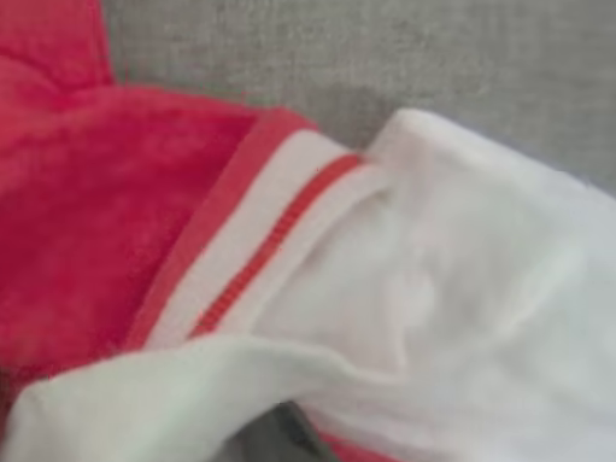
<question>Range to the point at [514, 103]? Answer in a sentence.</question>
<answer>From where the picture was taken, the point at [514, 103] is about 12.5 cm away.</answer>
<question>please estimate depth for the point at [593, 306]
Answer in a sentence.</question>
<answer>Seen from the camera, the point at [593, 306] lies at a depth of 11.1 cm.</answer>
<question>Distance, the point at [593, 148] to the point at [562, 22]? Answer in a sentence.</question>
<answer>The distance from the point at [593, 148] to the point at [562, 22] is 2.4 cm.</answer>
<question>What depth would a depth sensor at the camera report for the point at [593, 148]? Answer in a sentence.</question>
<answer>The scene depth at the point at [593, 148] is 12.7 cm.</answer>
<question>I want to know how far the point at [147, 31] is from the point at [514, 103]. Reply in plain English.</question>
<answer>Straight-line distance, the point at [147, 31] to the point at [514, 103]: 6.9 cm.</answer>
<question>Estimate the camera's range to the point at [562, 22]. Answer in a sentence.</question>
<answer>The distance between the lens and the point at [562, 22] is 12.8 cm.</answer>
